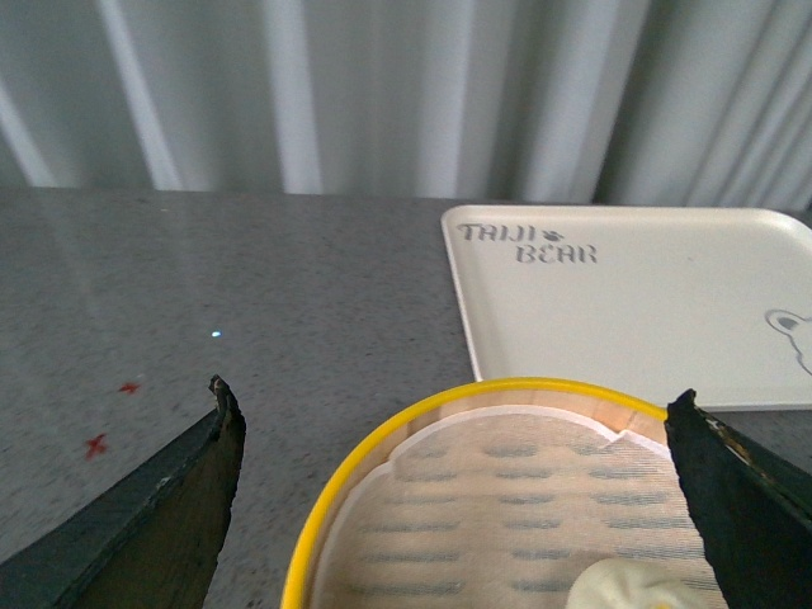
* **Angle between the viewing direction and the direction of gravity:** 54 degrees
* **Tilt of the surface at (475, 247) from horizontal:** 1 degree
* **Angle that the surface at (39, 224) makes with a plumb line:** 90 degrees
